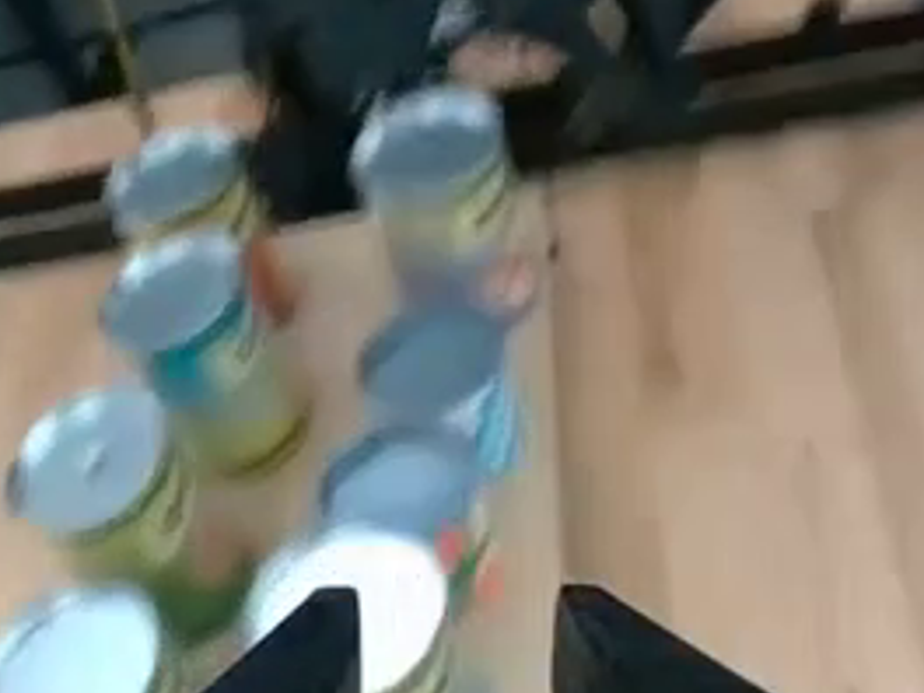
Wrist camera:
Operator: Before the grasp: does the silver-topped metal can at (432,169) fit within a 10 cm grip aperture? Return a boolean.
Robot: True
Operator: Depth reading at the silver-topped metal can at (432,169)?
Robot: Somewhere near 49.0 cm.
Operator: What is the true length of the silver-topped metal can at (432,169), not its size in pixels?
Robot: Roughly 10.3 cm.
